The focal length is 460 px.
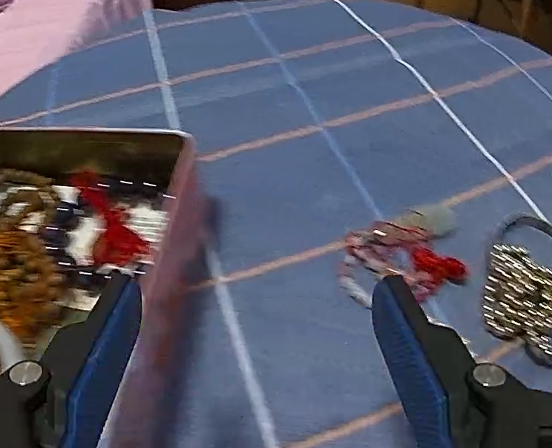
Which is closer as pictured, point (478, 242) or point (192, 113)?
point (478, 242)

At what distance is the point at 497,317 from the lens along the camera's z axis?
0.631ft

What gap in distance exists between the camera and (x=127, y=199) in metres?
0.250

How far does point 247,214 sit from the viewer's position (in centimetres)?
24.8

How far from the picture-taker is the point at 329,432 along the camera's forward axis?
0.170m

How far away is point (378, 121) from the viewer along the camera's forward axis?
0.960 ft

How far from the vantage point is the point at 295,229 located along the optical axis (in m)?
0.240

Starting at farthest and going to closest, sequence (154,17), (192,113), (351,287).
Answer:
(154,17) → (192,113) → (351,287)

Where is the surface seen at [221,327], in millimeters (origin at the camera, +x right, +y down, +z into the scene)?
(-24, 47, 204)

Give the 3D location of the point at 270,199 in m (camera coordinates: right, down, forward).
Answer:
(-0.003, -0.013, 0.254)

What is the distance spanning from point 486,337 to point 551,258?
0.066 m

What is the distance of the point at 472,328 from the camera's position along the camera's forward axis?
0.196 meters

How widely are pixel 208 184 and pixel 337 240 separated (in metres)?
0.083

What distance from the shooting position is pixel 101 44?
36.2 cm

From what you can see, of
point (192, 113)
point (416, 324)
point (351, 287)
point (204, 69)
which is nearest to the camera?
point (416, 324)

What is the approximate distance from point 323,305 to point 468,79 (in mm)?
221

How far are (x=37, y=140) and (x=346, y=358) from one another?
20.4cm

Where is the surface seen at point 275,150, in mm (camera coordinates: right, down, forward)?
(0, -45, 279)

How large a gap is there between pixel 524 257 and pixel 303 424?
0.448 feet

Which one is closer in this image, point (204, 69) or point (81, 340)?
point (81, 340)

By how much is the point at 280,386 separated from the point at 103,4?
3.384ft

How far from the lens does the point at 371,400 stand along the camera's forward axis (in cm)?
17.8

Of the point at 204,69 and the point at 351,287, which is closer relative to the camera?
the point at 351,287
